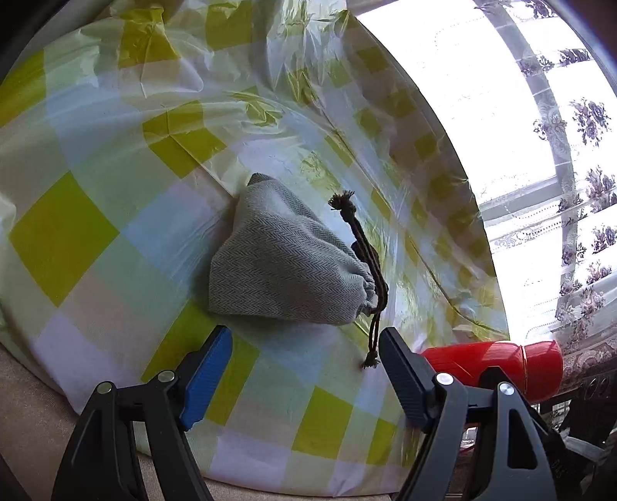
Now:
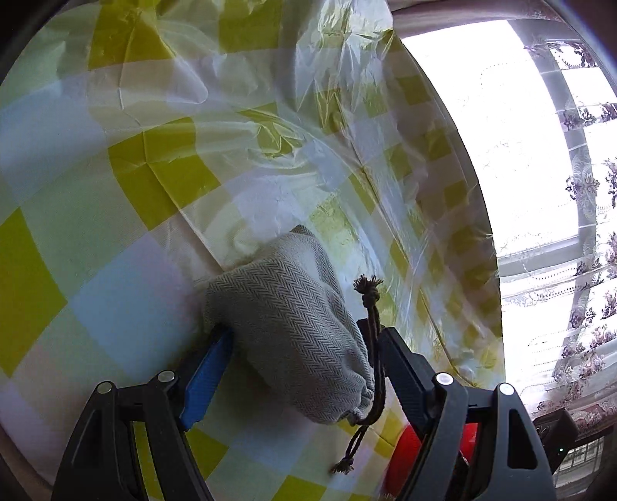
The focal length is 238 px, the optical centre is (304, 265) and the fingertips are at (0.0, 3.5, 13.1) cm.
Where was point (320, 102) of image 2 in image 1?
[291, 80]
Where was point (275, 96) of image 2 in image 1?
[254, 81]
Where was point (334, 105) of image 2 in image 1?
[303, 81]
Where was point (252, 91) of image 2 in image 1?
[236, 78]
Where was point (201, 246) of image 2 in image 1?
[220, 187]
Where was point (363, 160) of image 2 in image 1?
[335, 124]
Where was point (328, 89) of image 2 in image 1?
[297, 69]
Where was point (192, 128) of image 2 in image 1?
[200, 108]
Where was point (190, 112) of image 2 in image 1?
[196, 97]
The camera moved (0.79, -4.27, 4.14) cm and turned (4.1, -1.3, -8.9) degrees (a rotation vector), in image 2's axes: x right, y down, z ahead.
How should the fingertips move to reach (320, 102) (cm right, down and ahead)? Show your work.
Same point in image 1: (291, 80)
Lens distortion: too large to triangulate
Depth: about 22.6 cm
Right of the camera: about 1.8 cm
Down from the camera: about -18.8 cm
From the fingertips = (right, down, depth) - fingertips = (1.8, -18.8, 22.6) - (0.0, 3.5, 13.1) = (1.8, -22.3, 9.5) cm
If I closed now, would that point be between the fingertips? no
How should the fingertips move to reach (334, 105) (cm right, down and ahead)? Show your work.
Same point in image 1: (303, 81)
Lens distortion: too large to triangulate
Depth: about 24.4 cm
Right of the camera: about 3.7 cm
Down from the camera: about -19.9 cm
From the fingertips = (right, down, depth) - fingertips = (3.7, -19.9, 24.4) - (0.0, 3.5, 13.1) = (3.7, -23.4, 11.3) cm
If I closed now, would that point be between the fingertips? no
